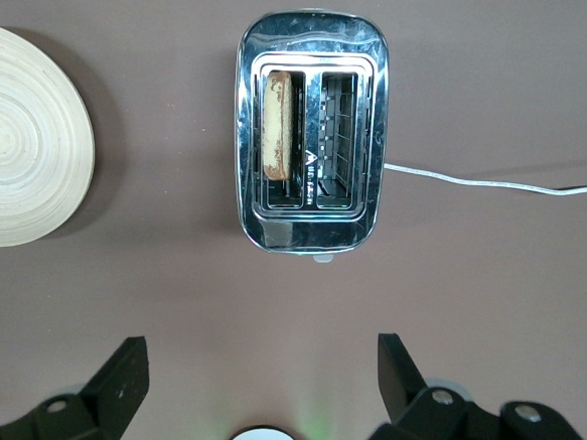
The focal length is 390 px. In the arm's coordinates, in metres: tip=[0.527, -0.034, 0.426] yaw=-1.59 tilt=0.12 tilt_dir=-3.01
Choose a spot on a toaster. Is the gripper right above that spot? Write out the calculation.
Toaster: at (312, 64)
Where the gripper would land: (272, 196)
Error right in the image ≈ 0.042 m
Error up in the image ≈ 0.135 m
Image right, in the arm's axes = (cos(yaw), sin(yaw)) = (cos(-1.59), sin(-1.59)) = (-0.019, -1.000)
Image up, in the arm's axes = (-sin(yaw), cos(yaw)) = (1.000, -0.019)
Move = error right · image right + error up · image up = 0.042 · (-0.019, -1.000) + 0.135 · (1.000, -0.019) = (0.134, -0.045) m
New position = tip + move = (0.527, -0.034) + (0.134, -0.045) = (0.661, -0.079) m
Length of the move = √(0.134² + (-0.045)²) = 0.141 m
Lined up (within 0.02 m)? 0.141 ≥ 0.02, so no
